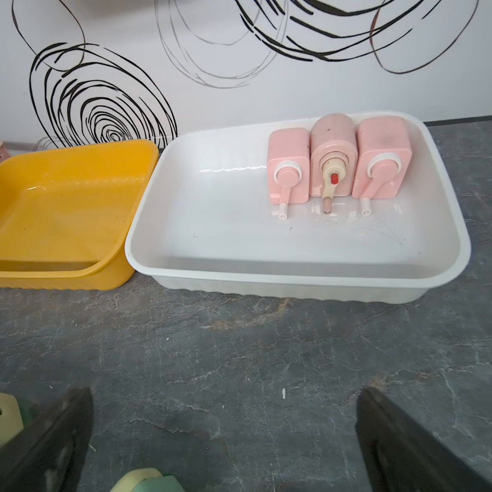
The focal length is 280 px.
What forward distance along the approach axis separates the fingertips from the pale pink pencil sharpener at (290,152)? (Unit: millimetres)
Answer: 294 mm
Approach-axis distance from fingertips to the white storage box at (210,240), please. (Unit: millimetres)
Answer: 294 mm
If the gripper were to line up with the pale pink pencil sharpener at (290,152), would it shift left or right?
Answer: right
How far do the fingertips need to slide left or right to match up with the white storage box at (210,240)? (Unit: millimetres)
Answer: 20 mm left
